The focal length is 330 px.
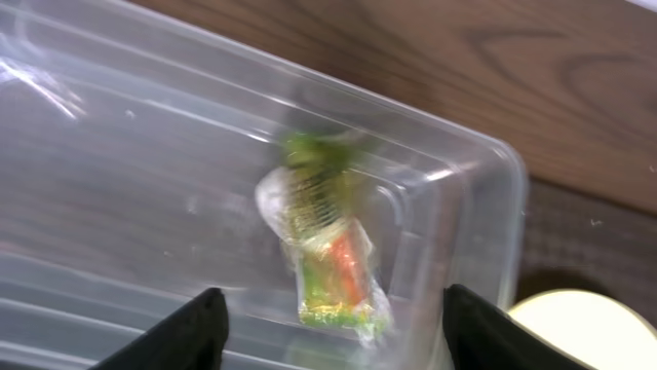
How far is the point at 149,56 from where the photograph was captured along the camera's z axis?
0.230 meters

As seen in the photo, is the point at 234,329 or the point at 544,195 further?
the point at 544,195

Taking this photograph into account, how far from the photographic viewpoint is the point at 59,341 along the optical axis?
0.195 m

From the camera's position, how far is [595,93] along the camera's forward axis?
304 millimetres

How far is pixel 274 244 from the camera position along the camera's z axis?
225mm

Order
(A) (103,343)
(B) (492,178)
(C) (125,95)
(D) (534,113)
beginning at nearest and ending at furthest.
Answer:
1. (A) (103,343)
2. (C) (125,95)
3. (B) (492,178)
4. (D) (534,113)

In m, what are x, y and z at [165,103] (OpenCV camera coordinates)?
(-0.113, -0.056, 0.226)

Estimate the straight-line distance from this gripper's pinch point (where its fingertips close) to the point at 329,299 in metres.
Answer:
0.109

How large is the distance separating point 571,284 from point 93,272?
0.345 m

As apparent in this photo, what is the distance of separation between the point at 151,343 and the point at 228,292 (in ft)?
0.517

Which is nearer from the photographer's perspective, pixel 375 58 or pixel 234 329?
pixel 234 329

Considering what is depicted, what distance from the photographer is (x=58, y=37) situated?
0.220 meters

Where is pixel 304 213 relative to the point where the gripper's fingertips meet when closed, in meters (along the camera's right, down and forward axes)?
(-0.014, -0.018, 0.094)

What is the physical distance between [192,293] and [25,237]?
10.4cm

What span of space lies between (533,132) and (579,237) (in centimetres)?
9.5

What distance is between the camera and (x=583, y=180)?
0.941 ft

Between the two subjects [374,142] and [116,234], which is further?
[374,142]

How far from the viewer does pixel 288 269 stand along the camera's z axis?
224mm

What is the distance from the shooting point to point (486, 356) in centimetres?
6.4

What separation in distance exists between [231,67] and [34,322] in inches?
7.88

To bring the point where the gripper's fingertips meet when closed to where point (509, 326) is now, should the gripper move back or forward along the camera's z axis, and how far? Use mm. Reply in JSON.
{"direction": "back", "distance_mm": 28}

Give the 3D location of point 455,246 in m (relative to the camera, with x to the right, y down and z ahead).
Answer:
(0.094, 0.046, 0.251)

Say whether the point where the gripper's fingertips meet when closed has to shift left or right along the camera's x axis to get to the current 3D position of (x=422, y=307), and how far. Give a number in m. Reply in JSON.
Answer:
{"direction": "right", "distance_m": 0.066}

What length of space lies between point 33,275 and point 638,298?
1.443 ft

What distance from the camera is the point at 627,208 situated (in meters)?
0.282

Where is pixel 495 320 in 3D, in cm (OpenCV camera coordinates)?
(3.5, 2.9, 7.0)

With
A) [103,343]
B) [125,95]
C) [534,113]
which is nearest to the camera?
[103,343]
